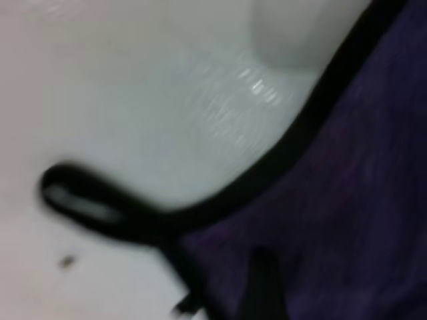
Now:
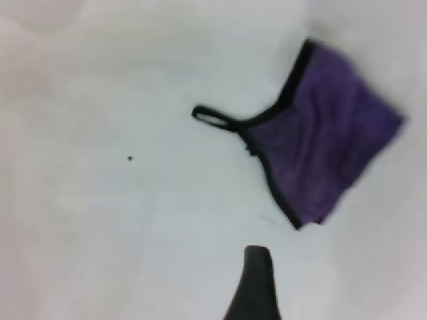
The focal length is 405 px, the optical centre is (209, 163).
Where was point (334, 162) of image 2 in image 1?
out of view
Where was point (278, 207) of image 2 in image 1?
out of view
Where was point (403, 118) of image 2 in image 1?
out of view
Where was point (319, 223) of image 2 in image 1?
out of view
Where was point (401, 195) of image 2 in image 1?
out of view
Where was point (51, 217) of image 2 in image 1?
out of view
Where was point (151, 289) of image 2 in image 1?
out of view
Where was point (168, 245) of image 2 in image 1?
out of view
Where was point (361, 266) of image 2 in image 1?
out of view
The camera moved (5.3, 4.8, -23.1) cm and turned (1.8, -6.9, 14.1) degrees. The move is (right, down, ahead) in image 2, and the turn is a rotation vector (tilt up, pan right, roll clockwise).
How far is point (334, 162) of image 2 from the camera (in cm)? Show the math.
Same point in image 1: out of view, so can't triangulate
Depth by eye ≈ 35.0 cm
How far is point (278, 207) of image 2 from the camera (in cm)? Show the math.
Same point in image 1: out of view, so can't triangulate
Depth by eye ≈ 37.5 cm
